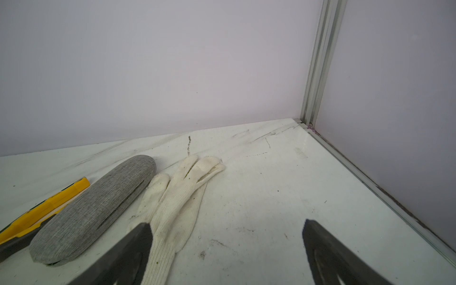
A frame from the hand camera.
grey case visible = true
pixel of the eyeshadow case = not in the image
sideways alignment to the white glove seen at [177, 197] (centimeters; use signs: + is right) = -6.4
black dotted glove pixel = can't see any black dotted glove
